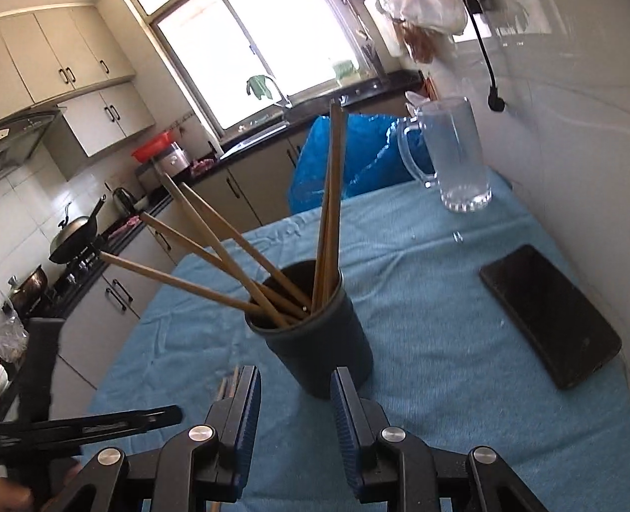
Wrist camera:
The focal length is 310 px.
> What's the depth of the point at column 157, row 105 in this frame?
184.9 centimeters
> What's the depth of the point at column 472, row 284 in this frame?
29.0 centimeters
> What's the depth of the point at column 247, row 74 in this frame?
181.5 centimeters
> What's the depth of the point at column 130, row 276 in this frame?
119.6 centimeters
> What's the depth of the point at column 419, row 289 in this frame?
31.8 centimeters
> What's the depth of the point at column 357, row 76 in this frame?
170.3 centimeters
